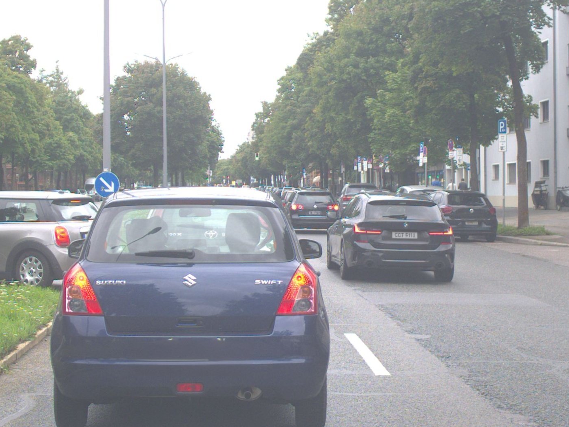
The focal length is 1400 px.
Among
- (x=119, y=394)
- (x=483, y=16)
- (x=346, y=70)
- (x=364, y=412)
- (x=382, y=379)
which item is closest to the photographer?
(x=119, y=394)

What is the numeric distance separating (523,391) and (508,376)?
84cm

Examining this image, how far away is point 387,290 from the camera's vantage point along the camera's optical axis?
20740mm

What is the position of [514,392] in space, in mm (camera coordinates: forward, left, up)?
(10529, -1721, -1331)

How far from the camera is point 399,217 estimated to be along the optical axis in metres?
21.9

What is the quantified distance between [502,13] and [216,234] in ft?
128

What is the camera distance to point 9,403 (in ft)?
31.7

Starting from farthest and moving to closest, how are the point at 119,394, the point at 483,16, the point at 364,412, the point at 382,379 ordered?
the point at 483,16 → the point at 382,379 → the point at 364,412 → the point at 119,394

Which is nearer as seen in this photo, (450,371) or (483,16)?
(450,371)

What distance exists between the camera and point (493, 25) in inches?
1529

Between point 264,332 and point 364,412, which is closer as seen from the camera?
point 264,332

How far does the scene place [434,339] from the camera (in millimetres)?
14122

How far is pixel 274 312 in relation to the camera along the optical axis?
320 inches

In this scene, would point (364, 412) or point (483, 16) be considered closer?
point (364, 412)

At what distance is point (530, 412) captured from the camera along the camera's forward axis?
31.6 feet

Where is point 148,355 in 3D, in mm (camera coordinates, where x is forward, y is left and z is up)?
(8007, 778, -807)

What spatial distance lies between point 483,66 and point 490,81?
17.9 feet

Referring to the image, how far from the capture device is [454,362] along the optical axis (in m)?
12.3

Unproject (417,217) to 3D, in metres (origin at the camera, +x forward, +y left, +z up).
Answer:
(21.57, -2.05, -0.06)

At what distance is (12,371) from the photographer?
36.2 feet

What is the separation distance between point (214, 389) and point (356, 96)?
201 ft

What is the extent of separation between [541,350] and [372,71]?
51.5 meters

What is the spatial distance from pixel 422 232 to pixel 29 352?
10.4m
